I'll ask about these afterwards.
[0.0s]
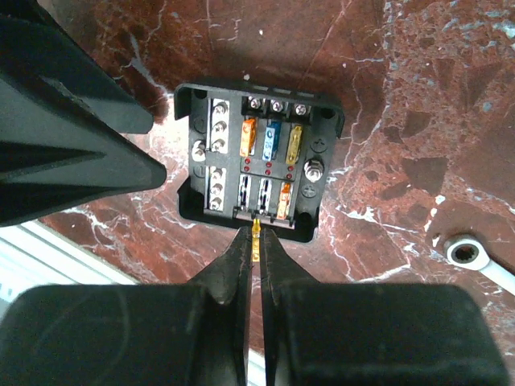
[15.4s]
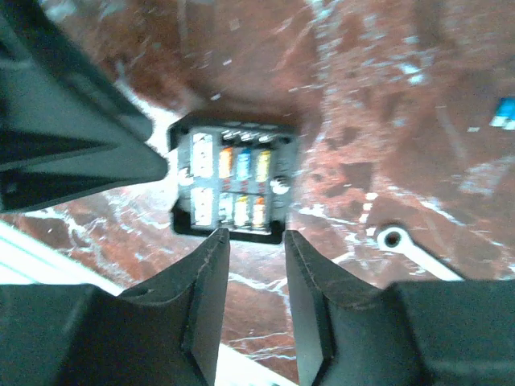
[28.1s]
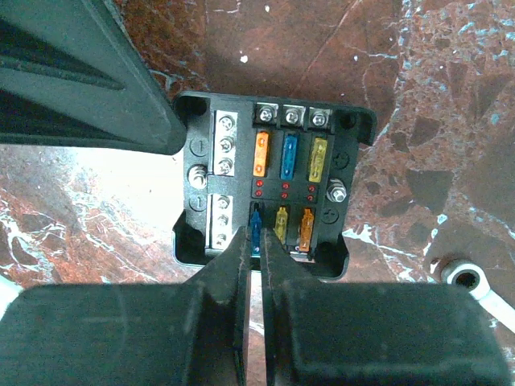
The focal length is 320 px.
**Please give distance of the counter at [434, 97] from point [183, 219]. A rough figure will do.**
6 in

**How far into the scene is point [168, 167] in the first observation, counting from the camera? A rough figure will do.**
Somewhere near 9 in.

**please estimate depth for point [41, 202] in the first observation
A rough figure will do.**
The camera is 5 in from point [41, 202] in the first observation.

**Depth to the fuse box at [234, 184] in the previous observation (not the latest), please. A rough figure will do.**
Looks like 9 in.

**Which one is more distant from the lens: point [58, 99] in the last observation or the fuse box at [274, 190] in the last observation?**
It's the fuse box at [274, 190] in the last observation.

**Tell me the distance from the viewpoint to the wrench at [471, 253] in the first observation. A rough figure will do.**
Roughly 8 in from the viewpoint.

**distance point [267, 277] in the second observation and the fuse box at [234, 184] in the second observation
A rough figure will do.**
About 4 in apart.

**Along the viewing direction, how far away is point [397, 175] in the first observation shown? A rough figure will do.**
Close to 8 in.

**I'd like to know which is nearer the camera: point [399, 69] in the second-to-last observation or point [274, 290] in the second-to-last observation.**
Pretty sure it's point [399, 69] in the second-to-last observation.

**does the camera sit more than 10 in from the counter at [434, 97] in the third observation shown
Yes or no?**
No

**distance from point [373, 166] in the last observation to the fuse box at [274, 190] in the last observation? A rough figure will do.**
I get 2 in.

